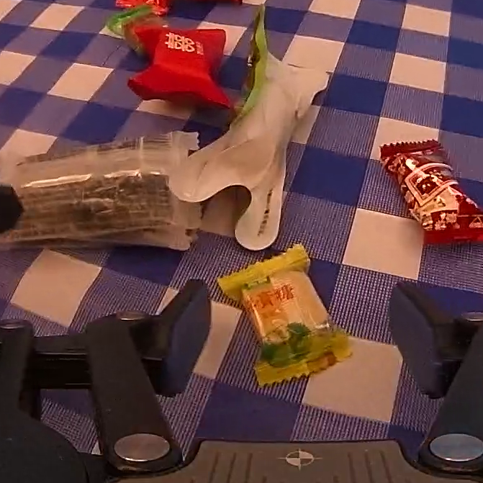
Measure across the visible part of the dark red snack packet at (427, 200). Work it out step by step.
Physical span ≈ 2.1 cm
Opposite edges: (410, 213), (455, 180)
Span in pixels = √((455 - 410)² + (213 - 180)²) = 56 px
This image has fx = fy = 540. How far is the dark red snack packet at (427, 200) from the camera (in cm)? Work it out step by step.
Depth = focal length · physical span / span in pixels = 540 · 2.1 / 56 = 20.2 cm
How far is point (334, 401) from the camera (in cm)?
15.4
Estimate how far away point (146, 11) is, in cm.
28.4
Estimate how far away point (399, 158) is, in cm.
20.7
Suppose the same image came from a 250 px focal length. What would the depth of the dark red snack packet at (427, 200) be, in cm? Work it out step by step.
Depth = focal length · physical span / span in pixels = 250 · 2.1 / 56 = 9.4 cm
